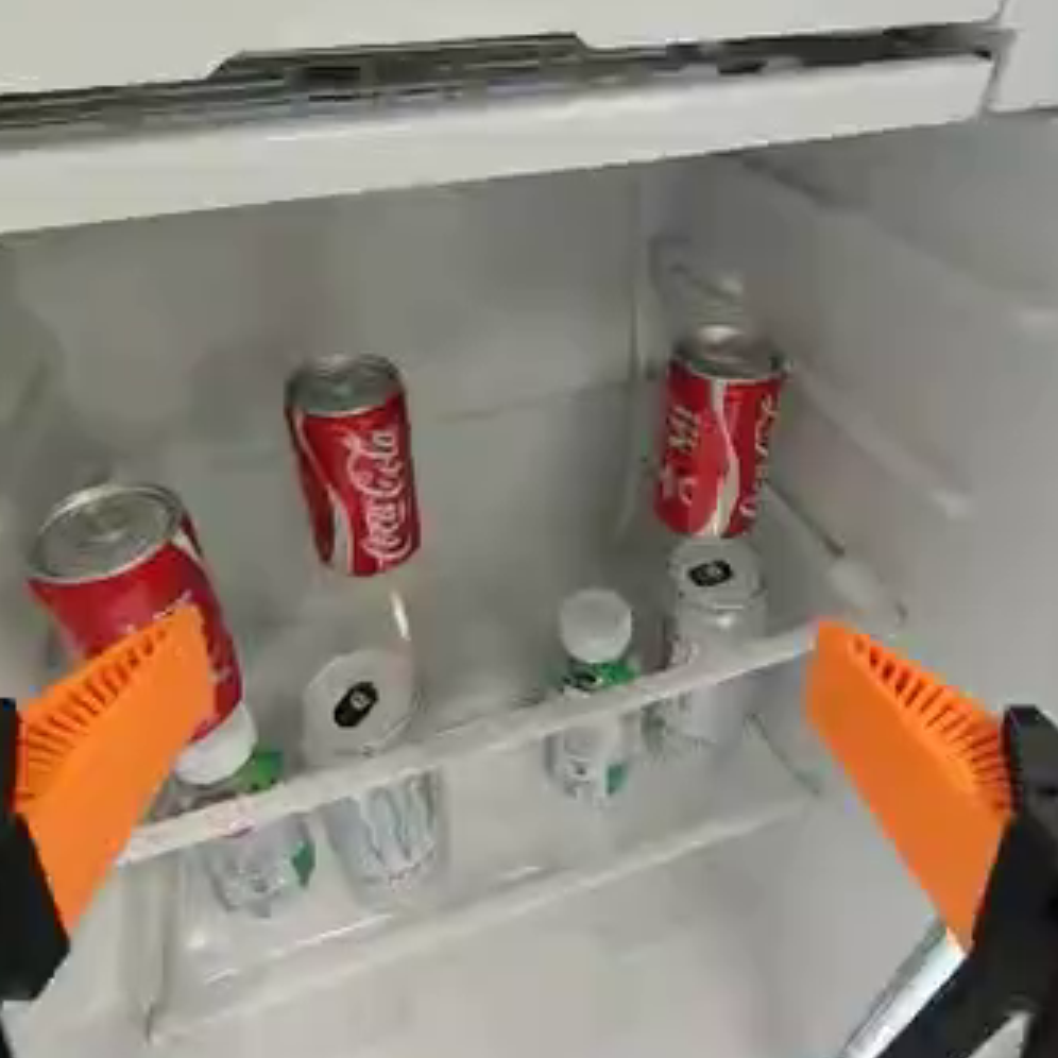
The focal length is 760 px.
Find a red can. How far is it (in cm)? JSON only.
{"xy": [348, 415], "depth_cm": 34.2}
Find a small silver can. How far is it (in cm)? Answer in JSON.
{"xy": [718, 607], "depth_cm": 40.5}
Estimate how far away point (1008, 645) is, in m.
0.319
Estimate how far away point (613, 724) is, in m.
0.433
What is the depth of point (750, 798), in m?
0.489
